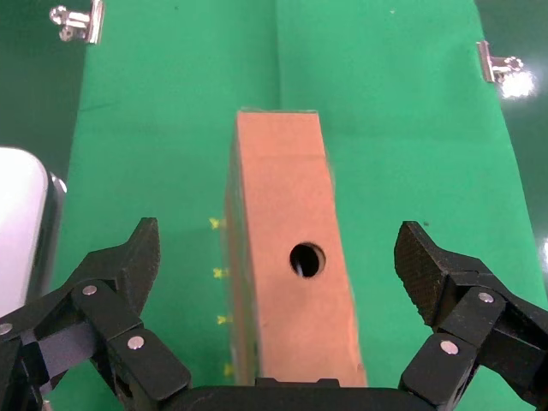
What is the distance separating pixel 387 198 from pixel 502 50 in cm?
32.8

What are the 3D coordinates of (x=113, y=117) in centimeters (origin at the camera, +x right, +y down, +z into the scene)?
(-22.0, -12.0, 50.1)

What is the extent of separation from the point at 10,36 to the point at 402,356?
2.310ft

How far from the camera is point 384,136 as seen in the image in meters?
0.527

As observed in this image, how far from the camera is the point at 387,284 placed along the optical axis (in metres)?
0.465

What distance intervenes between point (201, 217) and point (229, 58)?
244mm

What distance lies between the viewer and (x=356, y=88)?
1.797ft

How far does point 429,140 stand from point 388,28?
0.196 meters

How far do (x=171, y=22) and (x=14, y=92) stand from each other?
0.248m

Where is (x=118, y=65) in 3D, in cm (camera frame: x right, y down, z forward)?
(-22.4, -20.1, 52.7)

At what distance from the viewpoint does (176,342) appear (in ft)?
1.376

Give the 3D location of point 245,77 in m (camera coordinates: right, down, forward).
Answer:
(-0.042, -0.184, 0.537)

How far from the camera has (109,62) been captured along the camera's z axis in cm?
52.7

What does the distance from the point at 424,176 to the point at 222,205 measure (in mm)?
274

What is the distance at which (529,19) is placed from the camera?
24.61 inches

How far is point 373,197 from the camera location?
0.499 m

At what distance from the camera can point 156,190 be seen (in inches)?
18.59

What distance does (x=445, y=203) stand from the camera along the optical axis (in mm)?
504
